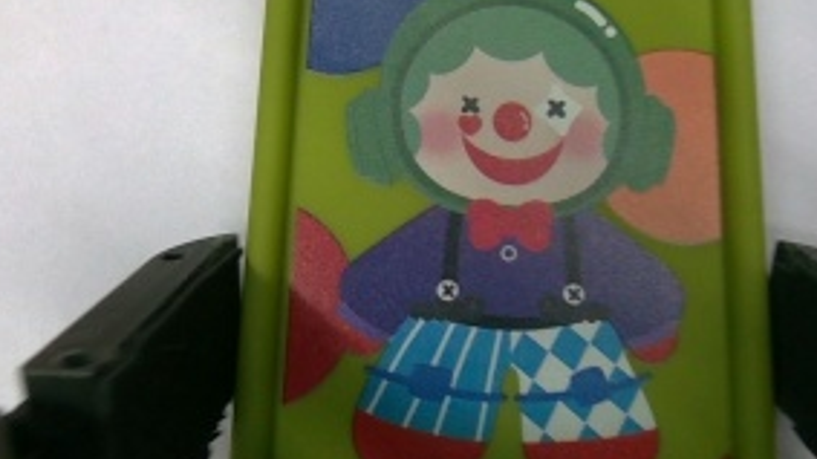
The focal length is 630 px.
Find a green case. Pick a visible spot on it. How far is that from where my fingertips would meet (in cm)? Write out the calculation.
Where the fingertips would meet: pixel (487, 270), depth ≈ 11.2 cm
Green case: pixel (506, 235), depth ≈ 7.3 cm
Forward = object depth - fingertip depth = 7.3 - 11.2 = -3.9 cm
Right of the fingertips ≈ -0.1 cm
Down from the fingertips ≈ -0.7 cm
Distance = √(forward² + right² + down²) = √((-3.9)² + (-0.1)² + (-0.7)²) = 4.0 cm
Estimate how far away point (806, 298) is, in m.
0.07
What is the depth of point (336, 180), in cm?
7.7
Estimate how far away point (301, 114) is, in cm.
7.9
